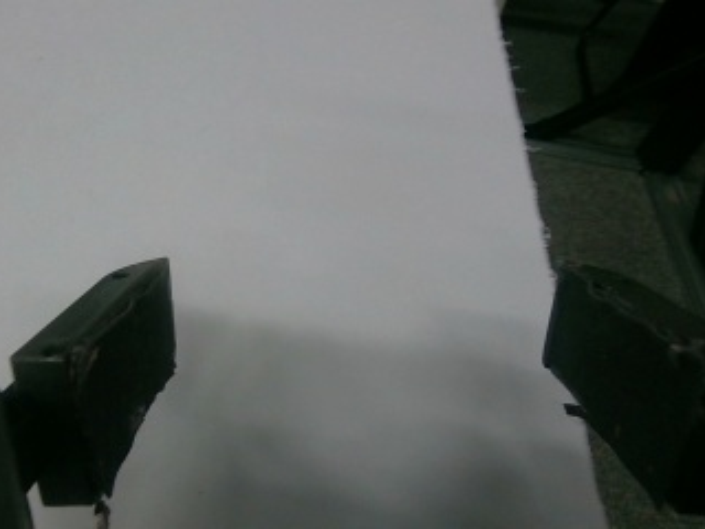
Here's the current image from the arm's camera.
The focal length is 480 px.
<question>So which is further, pixel 285,219 or the dark floor at 617,208?</question>
<answer>the dark floor at 617,208</answer>
<question>Next, the distance between the dark floor at 617,208 and pixel 285,219. Use centimeters.</question>
<answer>About 114.0 centimetres.</answer>
<question>Pixel 69,197 and pixel 360,278: distance? Use centimeters.</question>
<answer>Somewhere around 10.1 centimetres.</answer>
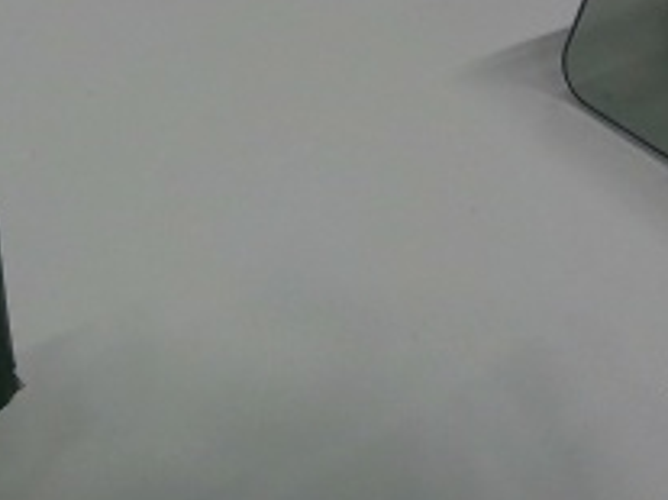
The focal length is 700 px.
<question>So which is further, pixel 408,169 or pixel 556,379?</question>
<answer>pixel 408,169</answer>
<question>Next, the distance between pixel 621,43 and pixel 408,169. Use centimeters.</question>
<answer>About 7.8 centimetres.</answer>
<question>Pixel 556,379 and pixel 388,59: distance? Use centimeters.</question>
<answer>Somewhere around 12.8 centimetres.</answer>
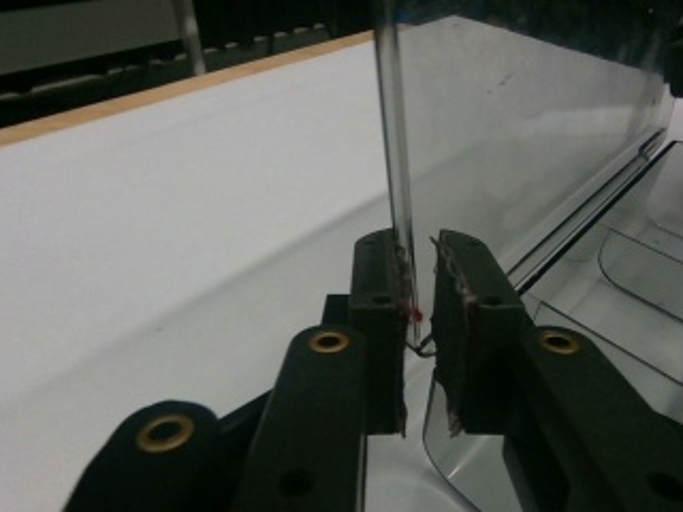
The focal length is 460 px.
<question>So which is further, pixel 664,235 or pixel 35,150?</question>
<answer>pixel 35,150</answer>
<question>Next, the distance between pixel 259,216 and pixel 182,103. Use centimeters.</question>
<answer>About 15.2 centimetres.</answer>
<question>Pixel 218,82 and pixel 205,389: distance? Use centimeters.</question>
<answer>Somewhere around 28.8 centimetres.</answer>
